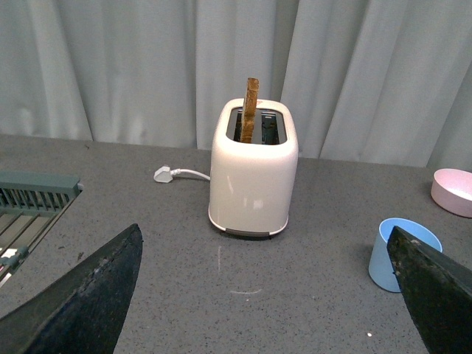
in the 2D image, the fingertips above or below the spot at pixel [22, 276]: above
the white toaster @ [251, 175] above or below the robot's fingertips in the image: above
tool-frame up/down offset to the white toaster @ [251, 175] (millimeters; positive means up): -132
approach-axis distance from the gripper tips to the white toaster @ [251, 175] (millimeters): 283
